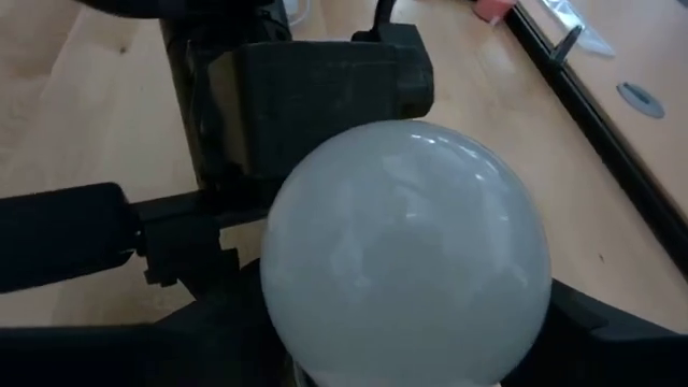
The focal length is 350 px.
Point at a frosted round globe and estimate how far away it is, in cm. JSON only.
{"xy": [404, 264], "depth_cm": 5.9}
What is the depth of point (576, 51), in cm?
53.5
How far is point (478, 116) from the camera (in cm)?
36.1
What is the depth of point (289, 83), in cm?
8.2
